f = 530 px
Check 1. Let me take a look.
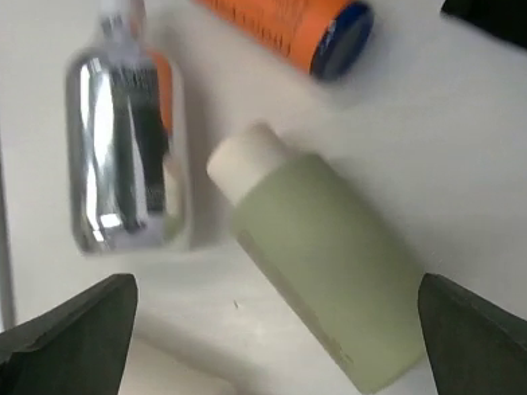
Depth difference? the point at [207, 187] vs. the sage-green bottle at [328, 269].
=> 3.7 inches.
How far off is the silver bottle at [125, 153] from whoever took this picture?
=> 12.1 inches.
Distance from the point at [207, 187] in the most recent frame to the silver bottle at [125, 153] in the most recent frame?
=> 2.7 inches.
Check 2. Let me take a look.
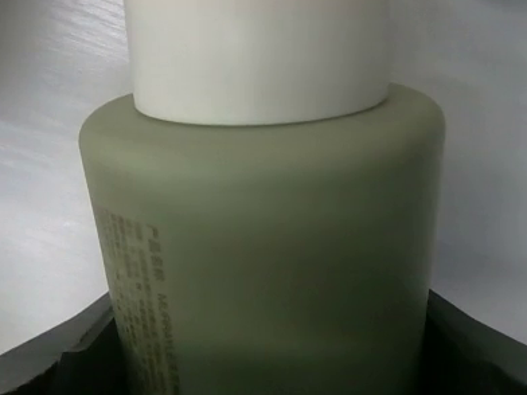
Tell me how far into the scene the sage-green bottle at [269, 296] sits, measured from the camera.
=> 3.0 inches.
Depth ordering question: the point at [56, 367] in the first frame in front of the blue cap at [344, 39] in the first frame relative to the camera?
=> Yes.
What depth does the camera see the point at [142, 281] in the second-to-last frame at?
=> 14.2 inches.
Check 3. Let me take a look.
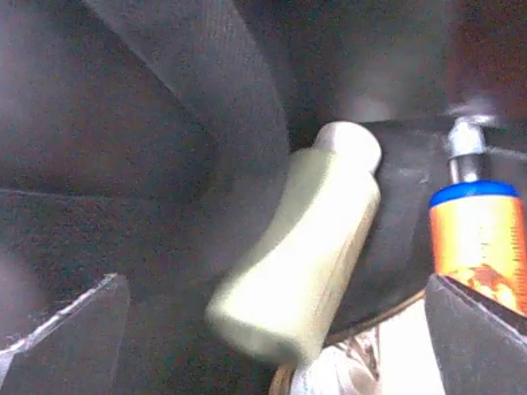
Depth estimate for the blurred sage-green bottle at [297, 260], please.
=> 12.6 inches.
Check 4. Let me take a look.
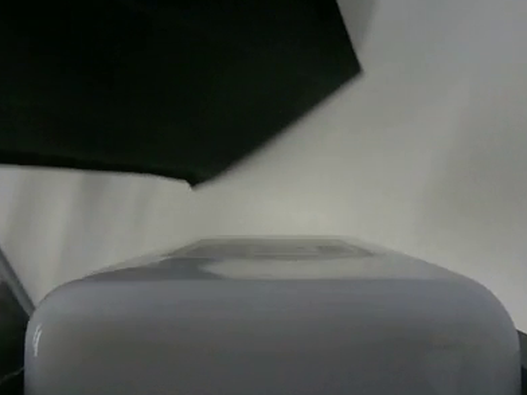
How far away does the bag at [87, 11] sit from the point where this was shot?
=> 10.2 inches.
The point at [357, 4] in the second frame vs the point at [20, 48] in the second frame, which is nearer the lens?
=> The point at [357, 4] in the second frame.
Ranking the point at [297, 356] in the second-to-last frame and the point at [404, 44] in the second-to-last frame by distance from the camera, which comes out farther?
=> The point at [297, 356] in the second-to-last frame.
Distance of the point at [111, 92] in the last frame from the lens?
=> 12.5 inches.
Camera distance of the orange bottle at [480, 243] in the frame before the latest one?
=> 12.6 inches.
